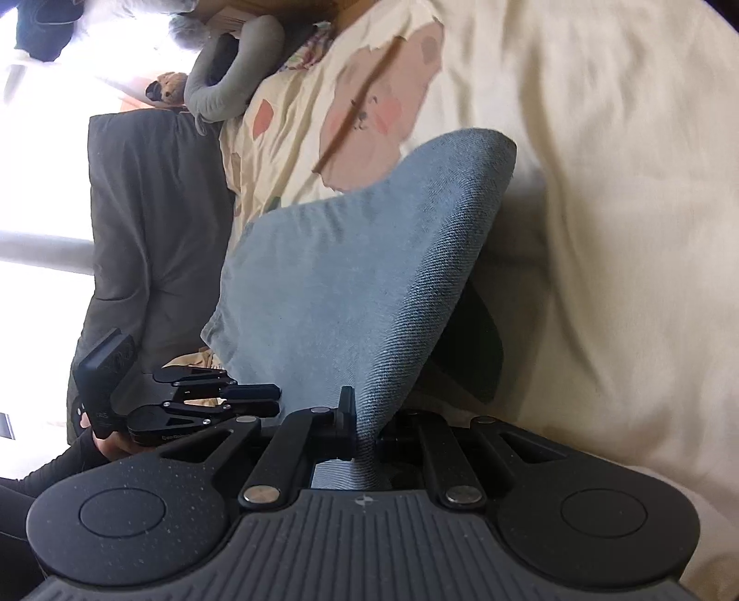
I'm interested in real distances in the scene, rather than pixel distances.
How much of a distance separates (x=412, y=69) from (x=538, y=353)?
0.26 m

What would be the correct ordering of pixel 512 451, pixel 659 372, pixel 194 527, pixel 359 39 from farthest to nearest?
1. pixel 359 39
2. pixel 659 372
3. pixel 512 451
4. pixel 194 527

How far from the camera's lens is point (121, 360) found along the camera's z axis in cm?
27.1

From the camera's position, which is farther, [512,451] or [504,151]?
[504,151]

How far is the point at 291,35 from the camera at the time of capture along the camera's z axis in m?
0.50

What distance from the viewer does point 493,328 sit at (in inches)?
6.17

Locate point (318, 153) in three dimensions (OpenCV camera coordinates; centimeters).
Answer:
(-6.3, -19.4, 38.0)

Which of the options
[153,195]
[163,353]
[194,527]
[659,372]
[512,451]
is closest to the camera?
[194,527]

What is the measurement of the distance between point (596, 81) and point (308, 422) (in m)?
0.20

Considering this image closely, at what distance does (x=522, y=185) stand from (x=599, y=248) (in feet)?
0.17

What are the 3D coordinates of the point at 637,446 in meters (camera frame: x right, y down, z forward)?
(0.101, 0.050, 0.095)

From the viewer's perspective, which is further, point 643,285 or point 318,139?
point 318,139

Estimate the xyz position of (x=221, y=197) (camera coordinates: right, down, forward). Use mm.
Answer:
(-348, -276, 723)

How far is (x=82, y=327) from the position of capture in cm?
71.4

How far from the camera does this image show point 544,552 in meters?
0.04

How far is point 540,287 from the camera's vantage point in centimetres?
14.0

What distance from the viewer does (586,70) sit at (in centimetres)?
11.8

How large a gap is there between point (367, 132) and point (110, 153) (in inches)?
29.23

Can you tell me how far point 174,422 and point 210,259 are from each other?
0.60 metres

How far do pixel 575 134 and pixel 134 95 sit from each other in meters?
1.02

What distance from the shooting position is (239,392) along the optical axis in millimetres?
307

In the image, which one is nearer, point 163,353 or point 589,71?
point 589,71

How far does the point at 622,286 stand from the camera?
11.2 cm
